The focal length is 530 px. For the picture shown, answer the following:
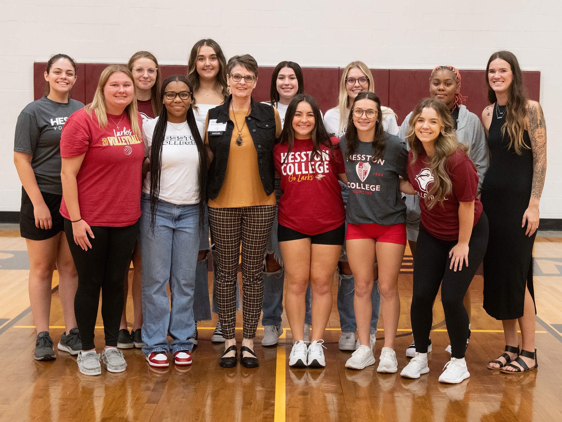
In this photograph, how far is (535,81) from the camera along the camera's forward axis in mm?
6987

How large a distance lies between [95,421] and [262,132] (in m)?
1.57

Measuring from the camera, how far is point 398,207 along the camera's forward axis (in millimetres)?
2768

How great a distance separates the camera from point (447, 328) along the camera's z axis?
113 inches

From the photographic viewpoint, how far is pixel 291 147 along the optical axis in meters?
2.76

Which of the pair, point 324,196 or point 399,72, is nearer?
point 324,196

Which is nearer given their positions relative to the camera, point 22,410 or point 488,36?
point 22,410

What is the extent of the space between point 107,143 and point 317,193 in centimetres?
108

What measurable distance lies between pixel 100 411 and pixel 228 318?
2.73ft

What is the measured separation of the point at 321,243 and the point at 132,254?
1.07 m

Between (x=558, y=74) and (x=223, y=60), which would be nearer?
(x=223, y=60)

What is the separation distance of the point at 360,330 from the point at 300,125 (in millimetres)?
1148

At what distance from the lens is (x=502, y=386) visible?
267 cm

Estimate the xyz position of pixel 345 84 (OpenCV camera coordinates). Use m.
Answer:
(0.38, -0.75, 3.13)

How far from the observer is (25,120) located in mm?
2787

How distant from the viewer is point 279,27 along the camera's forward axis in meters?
6.97

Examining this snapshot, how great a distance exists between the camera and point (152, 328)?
2.88 meters

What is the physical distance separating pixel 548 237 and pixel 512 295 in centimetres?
474

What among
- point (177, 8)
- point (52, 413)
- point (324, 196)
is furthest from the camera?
point (177, 8)

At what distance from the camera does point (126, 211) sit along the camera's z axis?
2654 millimetres

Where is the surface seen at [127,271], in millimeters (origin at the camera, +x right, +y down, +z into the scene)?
(-867, 341, 2982)

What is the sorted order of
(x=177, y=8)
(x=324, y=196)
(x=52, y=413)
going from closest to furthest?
1. (x=52, y=413)
2. (x=324, y=196)
3. (x=177, y=8)

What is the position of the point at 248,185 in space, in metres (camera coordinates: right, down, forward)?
(-0.17, -0.13, 2.75)
